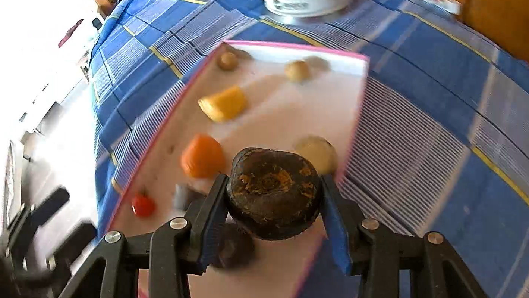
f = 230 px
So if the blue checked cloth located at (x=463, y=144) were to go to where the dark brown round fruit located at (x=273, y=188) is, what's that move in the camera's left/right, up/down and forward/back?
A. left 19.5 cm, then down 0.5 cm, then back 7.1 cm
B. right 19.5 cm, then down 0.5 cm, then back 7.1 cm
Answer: A
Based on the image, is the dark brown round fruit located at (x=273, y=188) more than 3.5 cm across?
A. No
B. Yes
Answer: B
